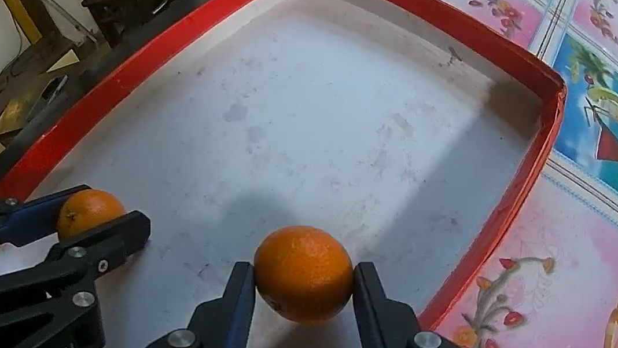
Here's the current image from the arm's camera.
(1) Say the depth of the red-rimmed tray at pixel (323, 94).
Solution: 17.5 centimetres.
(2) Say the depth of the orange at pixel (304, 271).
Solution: 10.4 centimetres.
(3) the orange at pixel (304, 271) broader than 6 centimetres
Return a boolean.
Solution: False
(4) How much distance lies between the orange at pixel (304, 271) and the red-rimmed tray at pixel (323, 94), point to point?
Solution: 10.1 centimetres.
